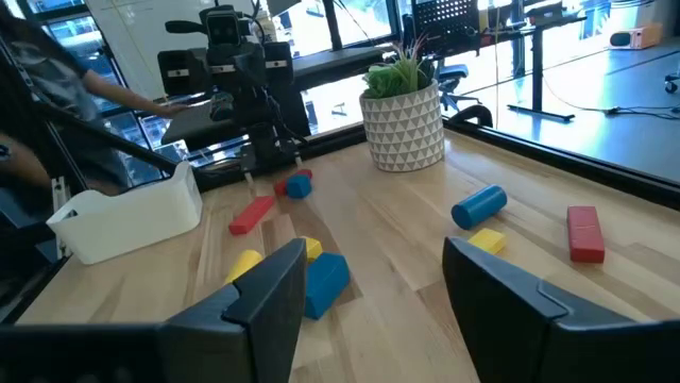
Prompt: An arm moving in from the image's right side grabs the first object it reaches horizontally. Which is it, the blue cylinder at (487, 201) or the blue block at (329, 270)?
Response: the blue cylinder

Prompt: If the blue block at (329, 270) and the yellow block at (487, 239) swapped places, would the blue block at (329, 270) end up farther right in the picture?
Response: yes

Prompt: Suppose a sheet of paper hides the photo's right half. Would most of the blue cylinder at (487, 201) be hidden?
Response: yes

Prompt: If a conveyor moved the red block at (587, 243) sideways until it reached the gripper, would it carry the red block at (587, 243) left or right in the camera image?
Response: left

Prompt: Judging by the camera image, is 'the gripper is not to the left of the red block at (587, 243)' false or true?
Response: false

